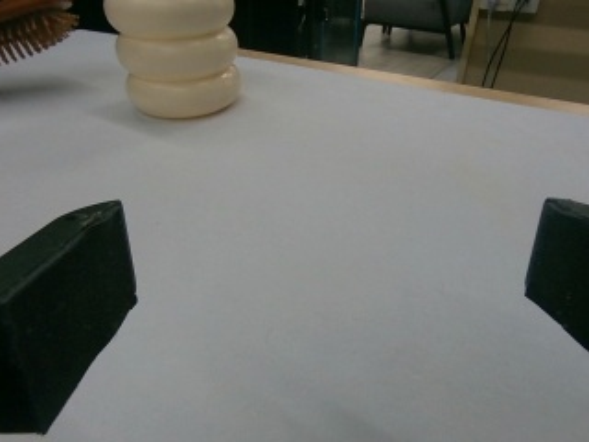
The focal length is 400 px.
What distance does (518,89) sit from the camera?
1.360 meters

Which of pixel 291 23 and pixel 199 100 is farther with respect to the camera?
pixel 291 23

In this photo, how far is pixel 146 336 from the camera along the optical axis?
6.58 inches

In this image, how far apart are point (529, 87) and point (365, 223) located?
4.664ft

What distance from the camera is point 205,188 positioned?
10.18 inches

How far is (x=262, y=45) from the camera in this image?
59.03 inches

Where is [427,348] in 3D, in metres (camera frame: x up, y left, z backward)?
(-0.051, -0.053, -0.157)

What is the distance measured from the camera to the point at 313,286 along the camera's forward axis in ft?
0.612

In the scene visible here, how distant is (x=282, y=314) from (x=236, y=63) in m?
0.398

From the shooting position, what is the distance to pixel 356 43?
214.6 centimetres

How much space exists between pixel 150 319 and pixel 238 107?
0.816 feet

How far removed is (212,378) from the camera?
0.493 ft

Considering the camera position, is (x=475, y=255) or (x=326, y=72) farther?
(x=326, y=72)

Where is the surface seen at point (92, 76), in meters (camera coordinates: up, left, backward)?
(0.165, 0.229, -0.457)

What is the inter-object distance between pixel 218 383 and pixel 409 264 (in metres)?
0.105

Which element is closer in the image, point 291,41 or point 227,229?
point 227,229

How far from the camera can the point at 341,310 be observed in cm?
17.4
